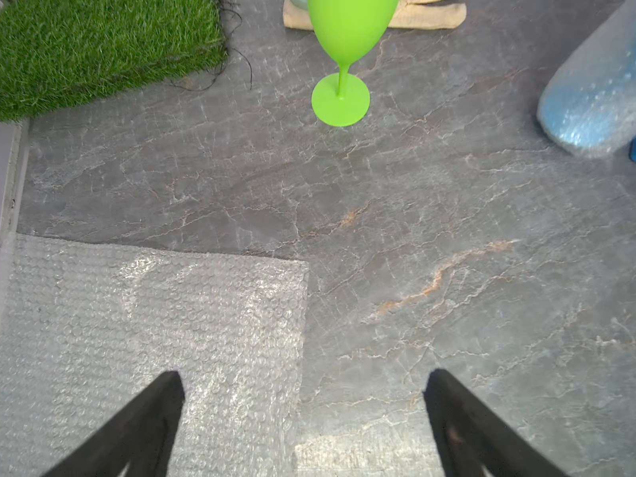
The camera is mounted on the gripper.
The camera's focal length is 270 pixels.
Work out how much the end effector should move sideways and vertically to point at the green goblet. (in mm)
Just 44 millimeters right and 133 millimeters up.
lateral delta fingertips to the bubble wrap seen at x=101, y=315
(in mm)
Probably 223 millimeters left.
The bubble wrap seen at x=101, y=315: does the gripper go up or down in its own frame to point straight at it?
You'd move down.
